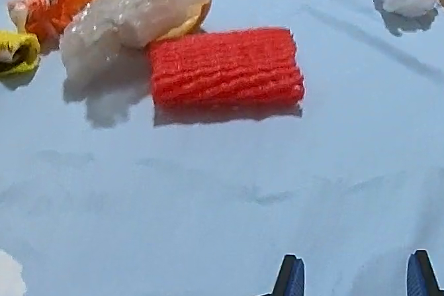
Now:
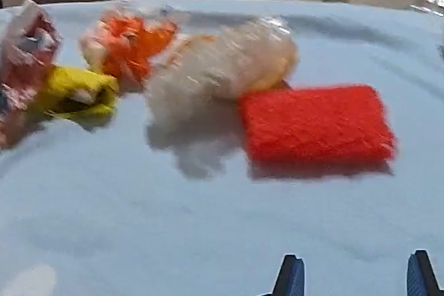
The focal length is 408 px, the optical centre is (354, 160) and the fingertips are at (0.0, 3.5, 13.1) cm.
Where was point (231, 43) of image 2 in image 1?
out of view
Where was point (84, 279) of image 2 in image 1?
out of view
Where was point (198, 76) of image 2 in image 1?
[101, 25]
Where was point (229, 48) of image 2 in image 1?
out of view
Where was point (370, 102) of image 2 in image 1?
[283, 44]
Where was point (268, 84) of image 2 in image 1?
[181, 31]
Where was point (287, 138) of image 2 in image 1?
[190, 82]
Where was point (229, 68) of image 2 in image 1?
[133, 15]
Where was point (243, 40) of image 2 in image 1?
out of view
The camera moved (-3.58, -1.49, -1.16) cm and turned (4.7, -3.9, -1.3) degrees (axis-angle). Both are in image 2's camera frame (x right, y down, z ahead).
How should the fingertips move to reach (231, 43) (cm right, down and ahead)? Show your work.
Same point in image 1: out of view, so can't triangulate
Depth by eye ≈ 21.8 cm
Right of the camera ≈ -7.0 cm
Down from the camera ≈ -6.7 cm
Offset = (right, down, depth) - fingertips = (-7.0, -6.7, 21.8) - (0.0, 3.5, 13.1) = (-7.0, -10.2, 8.7) cm
Between the fingers? no
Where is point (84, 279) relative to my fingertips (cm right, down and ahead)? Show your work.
Same point in image 1: out of view, so can't triangulate
Depth by eye ≈ 15.2 cm
Right of the camera ≈ -12.5 cm
Down from the camera ≈ 5.5 cm
Offset = (right, down, depth) - fingertips = (-12.5, 5.5, 15.2) - (0.0, 3.5, 13.1) = (-12.5, 2.0, 2.1) cm
Between the fingers? no
